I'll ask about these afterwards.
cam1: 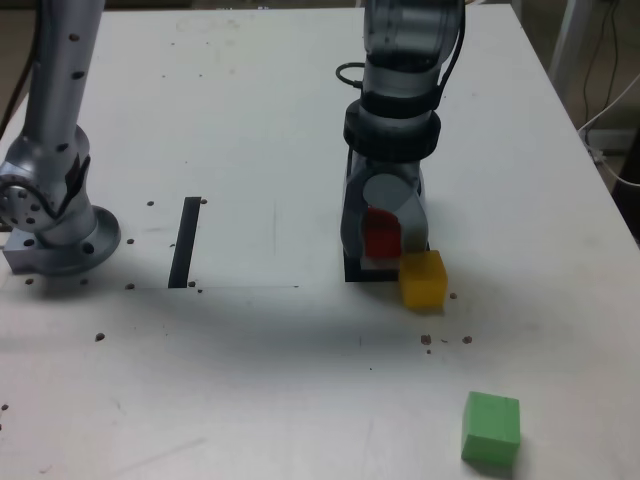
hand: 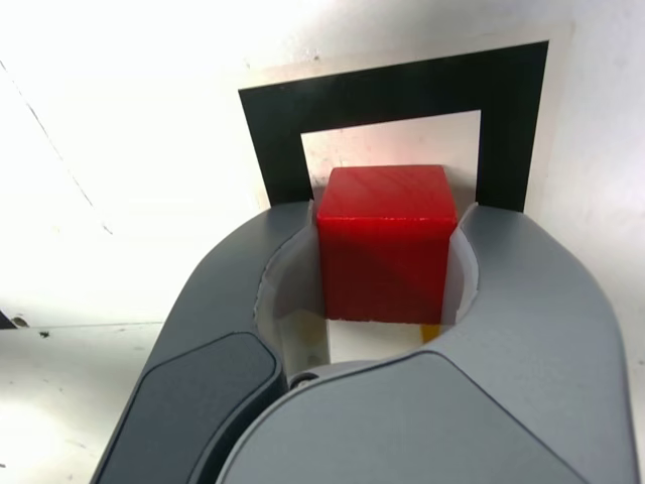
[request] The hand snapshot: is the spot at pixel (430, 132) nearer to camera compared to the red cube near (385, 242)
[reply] no
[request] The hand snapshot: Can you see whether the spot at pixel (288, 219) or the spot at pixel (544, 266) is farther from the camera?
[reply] the spot at pixel (288, 219)
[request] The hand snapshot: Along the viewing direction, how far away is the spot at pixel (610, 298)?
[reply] roughly 17.1 cm
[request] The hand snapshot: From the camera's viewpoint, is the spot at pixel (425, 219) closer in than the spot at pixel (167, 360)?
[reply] no
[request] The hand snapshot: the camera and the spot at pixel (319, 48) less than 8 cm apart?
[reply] no
